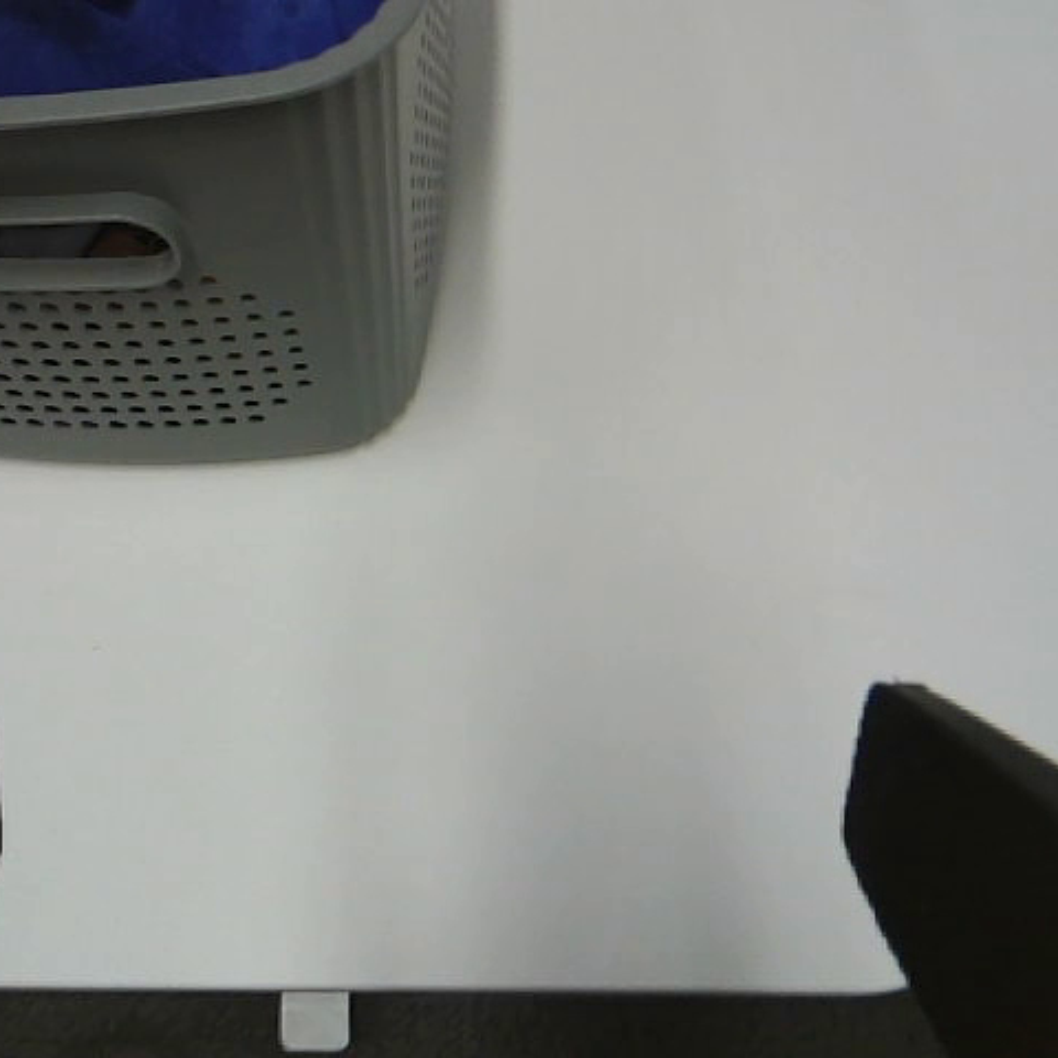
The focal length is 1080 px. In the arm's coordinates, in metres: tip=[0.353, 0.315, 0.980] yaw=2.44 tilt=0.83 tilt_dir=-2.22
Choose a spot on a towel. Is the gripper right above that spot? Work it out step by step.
Towel: pixel (144, 40)
Spot straight below the gripper: (454, 938)
Error right in the image ≈ -0.125 m
Error up in the image ≈ 0.341 m
Image right, in the arm's axes = (cos(yaw), sin(yaw)) = (cos(2.44), sin(2.44)) = (-0.764, 0.645)
Image up, in the arm's axes = (-sin(yaw), cos(yaw)) = (-0.645, -0.764)
Move = error right × image right + error up × image up = -0.125 × (-0.764, 0.645) + 0.341 × (-0.645, -0.764) = (-0.124, -0.341) m
New position = tip + move = (0.353, 0.315) + (-0.124, -0.341) = (0.229, -0.026) m
Distance to move = √((-0.124)² + (-0.341)²) = 0.363 m
Lined up (within 0.02 m)? 0.363 ≥ 0.02, so no
